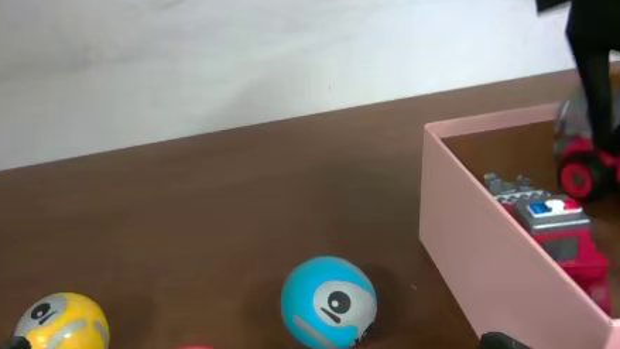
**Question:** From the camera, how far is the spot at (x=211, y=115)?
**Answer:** Approx. 598 millimeters

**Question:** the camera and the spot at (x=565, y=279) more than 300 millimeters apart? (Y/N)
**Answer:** N

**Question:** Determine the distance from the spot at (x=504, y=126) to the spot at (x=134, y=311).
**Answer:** Approx. 305 millimeters

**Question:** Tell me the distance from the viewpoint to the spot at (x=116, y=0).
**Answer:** Approx. 515 millimeters

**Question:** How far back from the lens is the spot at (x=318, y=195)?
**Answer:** Approx. 455 millimeters

